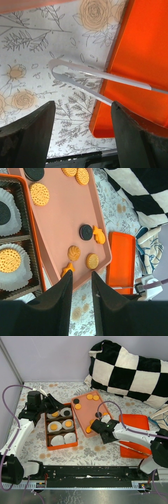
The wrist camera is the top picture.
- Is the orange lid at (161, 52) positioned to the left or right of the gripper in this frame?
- Right
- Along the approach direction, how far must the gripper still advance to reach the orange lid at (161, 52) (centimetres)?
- 11.1 cm
